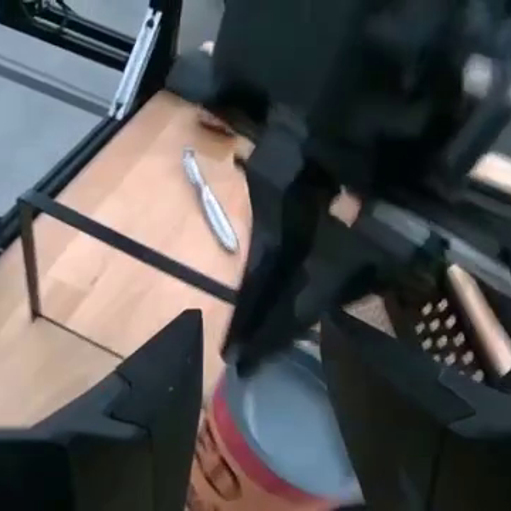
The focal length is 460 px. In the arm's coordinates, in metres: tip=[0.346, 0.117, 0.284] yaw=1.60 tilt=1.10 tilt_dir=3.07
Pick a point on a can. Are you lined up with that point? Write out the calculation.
Can: pixel (271, 466)
Where the gripper would land if lowered vertically: (218, 434)
Gap right in the picture ≈ 0.019 m
Gap up in the picture ≈ -0.009 m
Picture right, in the arm's axes = (cos(yaw), sin(yaw)) = (cos(1.60), sin(1.60)) = (-0.029, 1.000)
Picture up, in the arm's axes = (-sin(yaw), cos(yaw)) = (-1.000, -0.029)
Move = gap right * picture right + gap up * picture up = 0.019 * (-0.029, 1.000) + (-0.009) * (-1.000, -0.029) = (0.008, 0.019) m
Target = tip + move = (0.346, 0.117) + (0.008, 0.019) = (0.354, 0.136) m
Length of the move = sqrt(0.008^2 + 0.019^2) = 0.021 m
Lined up (within 0.02 m)? 0.021 >= 0.02, so no
